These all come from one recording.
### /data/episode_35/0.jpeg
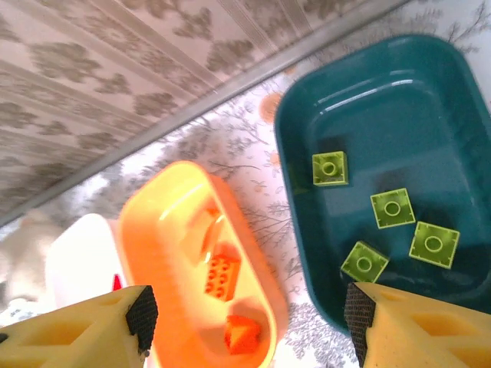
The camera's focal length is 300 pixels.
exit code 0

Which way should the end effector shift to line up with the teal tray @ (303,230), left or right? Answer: right
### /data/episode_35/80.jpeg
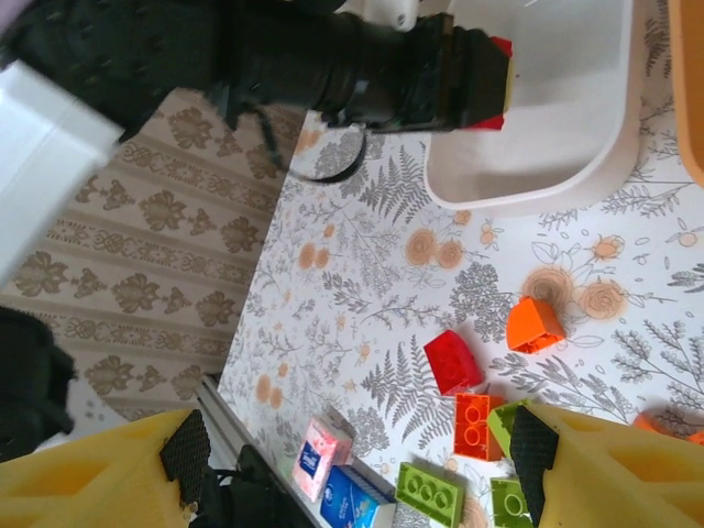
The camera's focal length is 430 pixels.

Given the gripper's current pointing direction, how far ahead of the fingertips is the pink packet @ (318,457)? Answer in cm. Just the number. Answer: 25.4
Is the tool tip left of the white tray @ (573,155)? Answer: yes
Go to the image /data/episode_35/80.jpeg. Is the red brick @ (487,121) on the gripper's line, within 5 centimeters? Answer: no
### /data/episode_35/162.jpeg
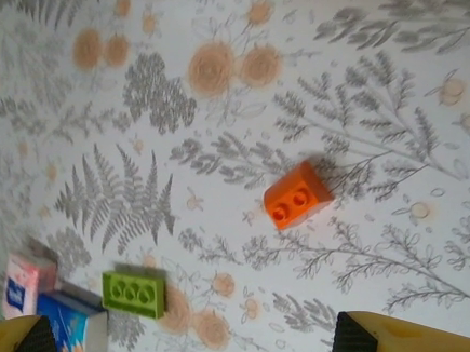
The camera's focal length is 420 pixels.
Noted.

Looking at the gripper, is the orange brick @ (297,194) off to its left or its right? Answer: right
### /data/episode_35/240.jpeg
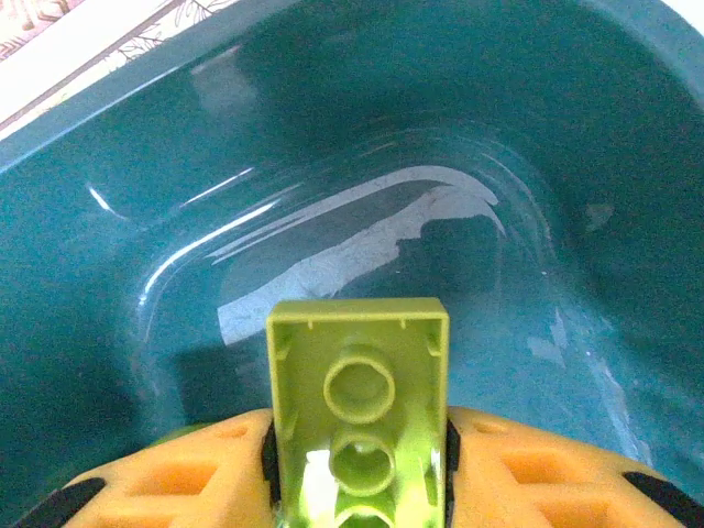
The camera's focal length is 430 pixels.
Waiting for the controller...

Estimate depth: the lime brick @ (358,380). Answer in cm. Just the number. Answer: 8.3
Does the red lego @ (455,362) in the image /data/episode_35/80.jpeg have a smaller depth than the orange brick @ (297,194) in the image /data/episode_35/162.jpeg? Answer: no
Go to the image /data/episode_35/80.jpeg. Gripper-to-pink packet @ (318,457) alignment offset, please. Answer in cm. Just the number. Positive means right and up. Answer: (-3.8, -30.6)
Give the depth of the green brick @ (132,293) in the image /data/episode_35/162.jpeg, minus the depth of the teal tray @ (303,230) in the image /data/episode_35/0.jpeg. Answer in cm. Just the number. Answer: 8.2
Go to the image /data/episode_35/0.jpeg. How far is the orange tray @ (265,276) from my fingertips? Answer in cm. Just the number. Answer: 23.0
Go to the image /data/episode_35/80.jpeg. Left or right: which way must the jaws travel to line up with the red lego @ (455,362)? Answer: right
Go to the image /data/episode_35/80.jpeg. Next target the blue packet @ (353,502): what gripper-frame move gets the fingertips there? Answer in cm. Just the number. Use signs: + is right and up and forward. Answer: (-0.1, -30.0, 19.9)
